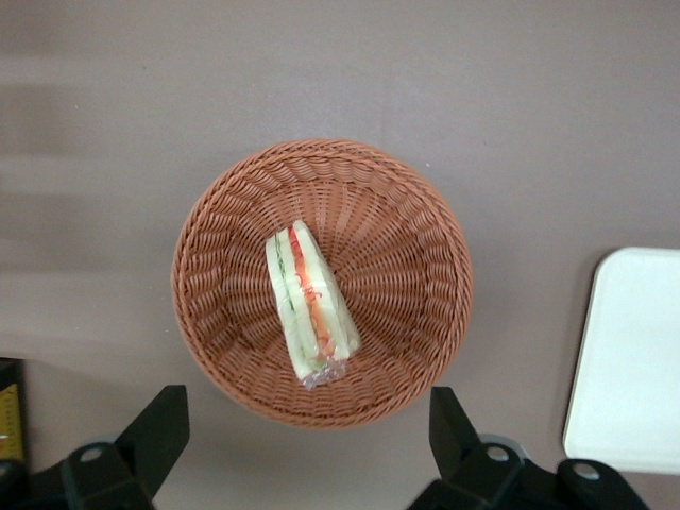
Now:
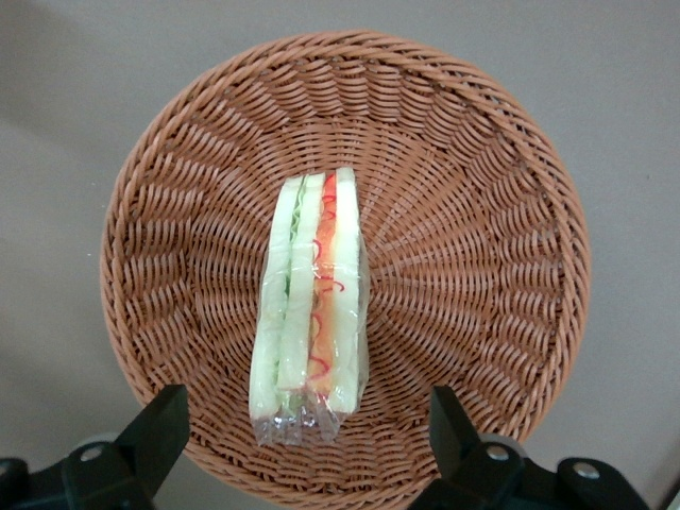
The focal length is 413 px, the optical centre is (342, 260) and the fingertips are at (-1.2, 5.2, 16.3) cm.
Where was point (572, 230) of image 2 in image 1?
[458, 249]
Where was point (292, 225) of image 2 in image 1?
[281, 269]
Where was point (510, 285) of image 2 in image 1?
[432, 277]
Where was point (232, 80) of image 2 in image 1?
[212, 202]
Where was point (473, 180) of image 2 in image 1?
[402, 215]
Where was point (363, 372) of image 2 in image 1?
[352, 333]
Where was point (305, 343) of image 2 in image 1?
[312, 332]
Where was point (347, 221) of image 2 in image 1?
[310, 254]
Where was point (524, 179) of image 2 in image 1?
[429, 216]
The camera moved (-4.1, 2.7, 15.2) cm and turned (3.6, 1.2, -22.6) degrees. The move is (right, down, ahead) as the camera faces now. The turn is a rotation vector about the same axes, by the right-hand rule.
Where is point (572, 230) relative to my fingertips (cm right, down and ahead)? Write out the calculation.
In image 1: (458, 249)
Lens distortion: small
Corrected for the turn = (458, 249) rotated by (-3.6, -1.2, 22.6) degrees = (440, 318)
Parallax in x = 440 - 572 = -132 px
Pixels from centre = 440 - 342 = 98 px
Depth = (focal length * move right - pixels from centre * move ahead) / parallax = (413 * (-4.1) - 98 * 15.2) / (-132) = (-1693.3 - 1489.6) / (-132) = -3182.9 / (-132) = 24.1 cm
Right of the camera = (x - centre x) * depth / focal length = (572 - 342) * 24.1 / 413 = 13.4 cm
Down from the camera = (y - centre y) * depth / focal length = (230 - 260) * 24.1 / 413 = -1.8 cm
From the fingertips = (right, down, depth) - fingertips = (13.4, -1.8, 24.1) - (-1.2, 5.2, 16.3) = (14.6, -7.0, 7.8) cm
Between the fingers? no
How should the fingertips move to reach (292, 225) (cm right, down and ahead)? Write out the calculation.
In image 1: (281, 269)
Lens distortion: small
Corrected for the turn = (281, 269) rotated by (-3.6, -1.2, 22.6) degrees = (268, 268)
Parallax in y = 268 - 225 = 43 px
Pixels from centre = 268 - 260 = 8 px
Depth = (focal length * move down - pixels from centre * move ahead) / parallax = (413 * 2.7 - 8 * 15.2) / 43 = (1115.1 - 121.6) / 43 = 993.5 / 43 = 23.1 cm
Right of the camera = (x - centre x) * depth / focal length = (292 - 342) * 23.1 / 413 = -2.8 cm
Down from the camera = (y - centre y) * depth / focal length = (225 - 260) * 23.1 / 413 = -2.0 cm
From the fingertips = (right, down, depth) - fingertips = (-2.8, -2.0, 23.1) - (-1.2, 5.2, 16.3) = (-1.6, -7.2, 6.8) cm
Between the fingers? no
